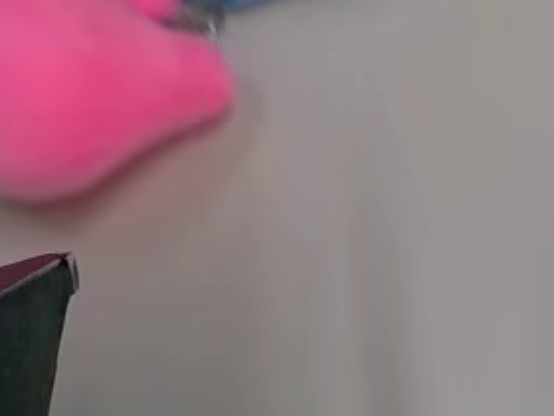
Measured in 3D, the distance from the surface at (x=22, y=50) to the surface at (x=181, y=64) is 4.4cm.
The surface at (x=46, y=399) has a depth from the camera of 9.6cm.
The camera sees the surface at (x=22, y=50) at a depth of 19.3cm.
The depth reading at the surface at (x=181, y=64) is 21.9cm.
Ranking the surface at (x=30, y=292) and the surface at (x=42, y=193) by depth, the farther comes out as the surface at (x=42, y=193).
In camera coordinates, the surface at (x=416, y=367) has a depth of 21.7cm.
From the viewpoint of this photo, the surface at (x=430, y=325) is 22.3cm away.
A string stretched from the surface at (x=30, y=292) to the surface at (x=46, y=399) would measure 1.5cm.
